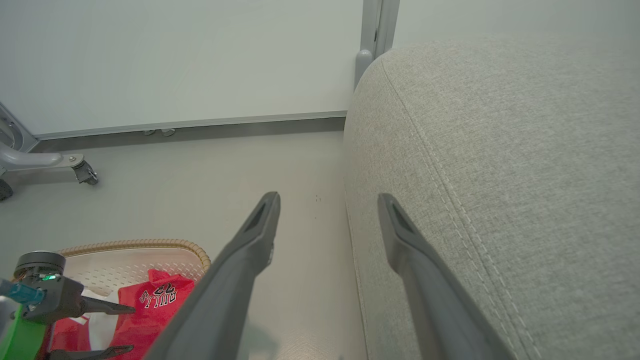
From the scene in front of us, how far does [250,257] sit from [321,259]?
417 mm

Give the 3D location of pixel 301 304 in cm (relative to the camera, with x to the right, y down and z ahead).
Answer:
(-3.1, 21.7, 42.3)

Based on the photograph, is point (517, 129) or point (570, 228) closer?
point (570, 228)

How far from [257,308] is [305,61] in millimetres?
544

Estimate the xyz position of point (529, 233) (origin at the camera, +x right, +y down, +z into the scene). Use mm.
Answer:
(115, 30, 131)

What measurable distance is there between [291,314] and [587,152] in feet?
1.390

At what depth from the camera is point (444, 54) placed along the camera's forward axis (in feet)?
0.896

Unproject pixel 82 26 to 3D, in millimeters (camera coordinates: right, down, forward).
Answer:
(-511, -330, 491)

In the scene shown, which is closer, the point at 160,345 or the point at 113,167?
the point at 160,345

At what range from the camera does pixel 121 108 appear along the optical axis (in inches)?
25.07

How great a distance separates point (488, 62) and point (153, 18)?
2.046 feet

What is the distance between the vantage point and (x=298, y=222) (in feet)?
1.754

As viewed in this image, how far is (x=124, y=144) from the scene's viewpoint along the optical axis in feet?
2.437

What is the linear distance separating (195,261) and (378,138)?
0.989ft

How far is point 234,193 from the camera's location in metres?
0.597

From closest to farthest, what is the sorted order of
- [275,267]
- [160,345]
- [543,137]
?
[160,345] < [543,137] < [275,267]

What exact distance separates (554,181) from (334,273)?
0.378 metres

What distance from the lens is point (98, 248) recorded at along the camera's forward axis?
1.112 ft

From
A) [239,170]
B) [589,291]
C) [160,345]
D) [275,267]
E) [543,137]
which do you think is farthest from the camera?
[239,170]

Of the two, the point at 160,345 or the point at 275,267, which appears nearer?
the point at 160,345

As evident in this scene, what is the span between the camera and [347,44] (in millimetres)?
571

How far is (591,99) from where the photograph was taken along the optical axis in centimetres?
18.1

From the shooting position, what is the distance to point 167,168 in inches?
26.13
